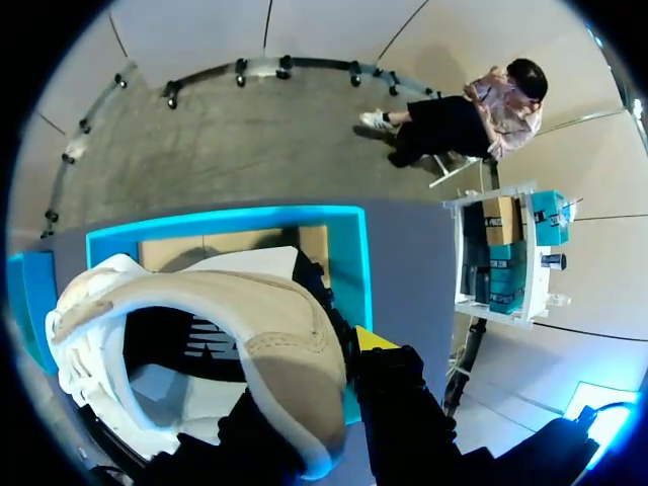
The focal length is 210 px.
[request] Estimate how far pixel column 451, row 89 lies from pixel column 397, row 303 in the physical scene.
(a) 2.009 meters
(b) 0.240 meters
(c) 0.488 meters
(d) 0.990 meters
[reply] (a) 2.009 meters
[request] which one closer to camera, pixel column 312, row 254 or pixel column 382, row 167?
(a) pixel column 312, row 254
(b) pixel column 382, row 167
[reply] (a) pixel column 312, row 254
[request] What's the range from the camera to pixel column 399, row 224?
(a) 0.850 meters
(b) 0.420 meters
[reply] (b) 0.420 meters
